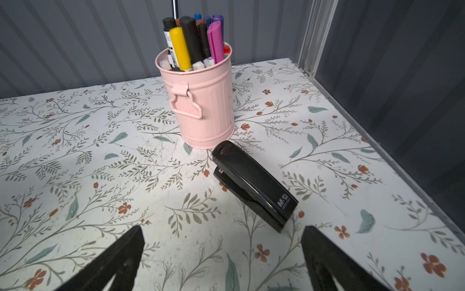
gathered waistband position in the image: Not in this picture
black stapler position in the image: (254, 184)
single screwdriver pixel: No single screwdriver visible
